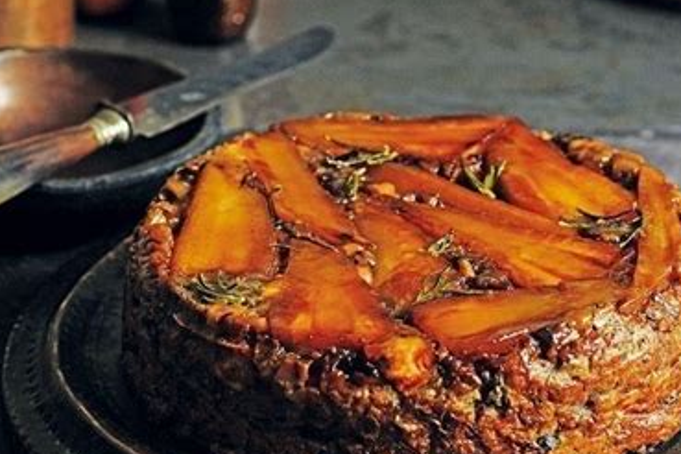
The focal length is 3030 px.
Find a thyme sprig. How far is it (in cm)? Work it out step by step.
Position in the image: (227, 290)
Opposite edges: (187, 285), (262, 292)
Apparent size = sqrt((262 - 187)**2 + (292 - 285)**2) = 75 px
Physical size ~ 2.7 cm
Distance = focal length * physical size / apparent size = 3030 * 2.7 / 75 = 109.1 cm
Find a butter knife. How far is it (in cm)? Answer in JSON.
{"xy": [102, 130], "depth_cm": 123.2}
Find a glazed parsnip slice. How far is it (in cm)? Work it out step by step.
Position in the image: (489, 213)
Opposite edges: (373, 168), (617, 259)
Apparent size = sqrt((617 - 373)**2 + (259 - 168)**2) = 260 px
Physical size ~ 9.7 cm
Distance = focal length * physical size / apparent size = 3030 * 9.7 / 260 = 113.0 cm
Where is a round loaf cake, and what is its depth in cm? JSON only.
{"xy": [418, 309], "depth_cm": 106.1}
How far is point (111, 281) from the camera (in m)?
1.203
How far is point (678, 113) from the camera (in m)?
1.440
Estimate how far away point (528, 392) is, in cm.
104.5
